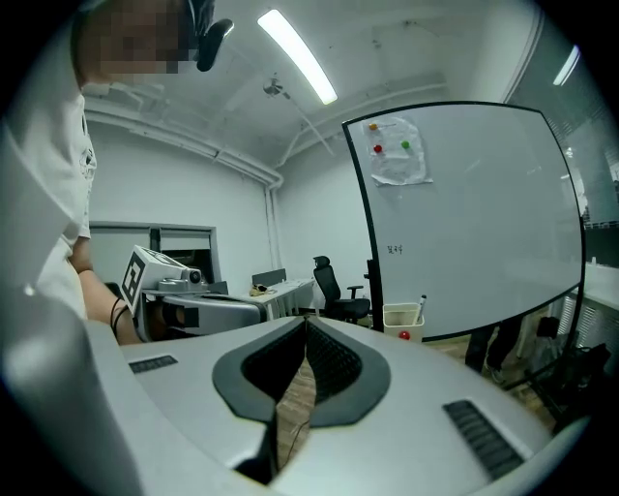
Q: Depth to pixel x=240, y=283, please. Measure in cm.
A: 216.1
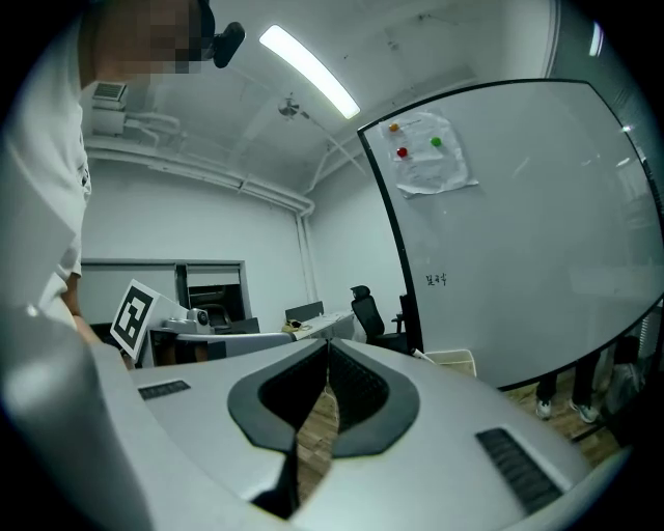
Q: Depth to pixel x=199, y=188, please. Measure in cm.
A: 168.7
